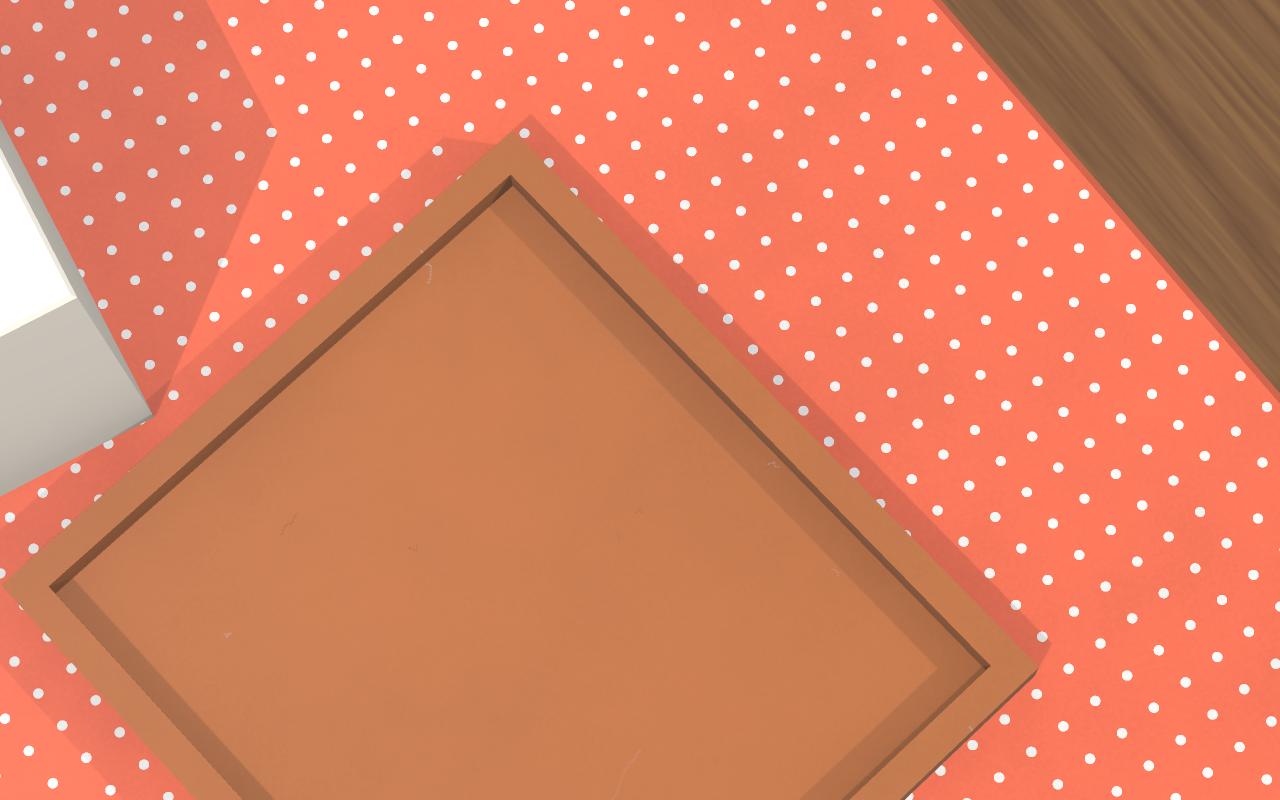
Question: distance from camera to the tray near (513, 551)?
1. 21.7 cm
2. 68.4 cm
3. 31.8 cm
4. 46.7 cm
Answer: 2

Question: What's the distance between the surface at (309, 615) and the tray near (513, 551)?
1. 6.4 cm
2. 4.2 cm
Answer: 2

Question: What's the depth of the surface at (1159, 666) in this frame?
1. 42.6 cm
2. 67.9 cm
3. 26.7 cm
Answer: 2

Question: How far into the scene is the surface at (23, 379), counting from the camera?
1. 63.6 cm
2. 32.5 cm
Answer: 1

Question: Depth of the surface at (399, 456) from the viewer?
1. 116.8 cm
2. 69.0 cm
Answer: 2

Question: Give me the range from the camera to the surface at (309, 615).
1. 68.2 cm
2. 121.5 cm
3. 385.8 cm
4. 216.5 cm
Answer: 1

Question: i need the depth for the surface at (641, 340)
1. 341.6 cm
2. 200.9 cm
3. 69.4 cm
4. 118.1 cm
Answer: 3

